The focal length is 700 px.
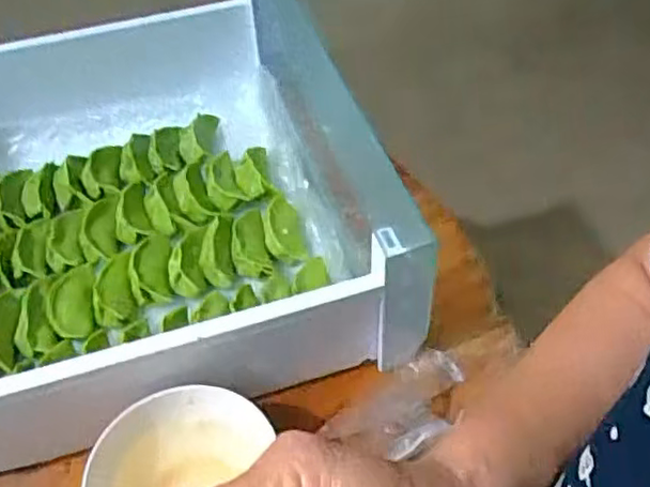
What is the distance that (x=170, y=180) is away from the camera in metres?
0.630

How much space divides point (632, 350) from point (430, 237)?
0.139m

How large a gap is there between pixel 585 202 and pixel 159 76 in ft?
3.463

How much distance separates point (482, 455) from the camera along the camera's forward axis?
0.296 metres

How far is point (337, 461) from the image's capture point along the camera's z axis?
26.1 centimetres

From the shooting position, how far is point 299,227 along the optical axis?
1.898 feet

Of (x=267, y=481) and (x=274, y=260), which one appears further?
(x=274, y=260)

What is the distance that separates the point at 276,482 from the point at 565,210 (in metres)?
1.313

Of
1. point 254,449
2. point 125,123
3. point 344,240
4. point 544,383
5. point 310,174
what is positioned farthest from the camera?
point 125,123

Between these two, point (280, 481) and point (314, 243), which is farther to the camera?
point (314, 243)

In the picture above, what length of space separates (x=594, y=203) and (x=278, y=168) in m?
1.046

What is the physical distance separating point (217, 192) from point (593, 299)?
1.117 feet

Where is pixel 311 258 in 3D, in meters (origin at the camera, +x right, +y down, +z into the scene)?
(-0.011, 0.012, 0.568)

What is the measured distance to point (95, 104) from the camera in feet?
2.255

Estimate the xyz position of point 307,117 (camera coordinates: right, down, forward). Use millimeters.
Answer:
(-16, -114, 638)

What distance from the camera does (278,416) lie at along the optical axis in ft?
1.576

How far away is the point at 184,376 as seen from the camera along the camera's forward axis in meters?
0.486

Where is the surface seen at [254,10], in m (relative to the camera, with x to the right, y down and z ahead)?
(-0.065, -0.217, 0.663)

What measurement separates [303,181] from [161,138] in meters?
0.168

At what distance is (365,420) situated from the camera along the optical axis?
48.9 cm

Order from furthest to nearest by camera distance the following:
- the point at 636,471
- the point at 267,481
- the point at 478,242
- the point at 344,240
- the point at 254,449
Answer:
the point at 478,242
the point at 344,240
the point at 254,449
the point at 267,481
the point at 636,471

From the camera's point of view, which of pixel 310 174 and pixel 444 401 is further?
pixel 310 174

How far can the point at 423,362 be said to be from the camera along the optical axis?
0.519 m
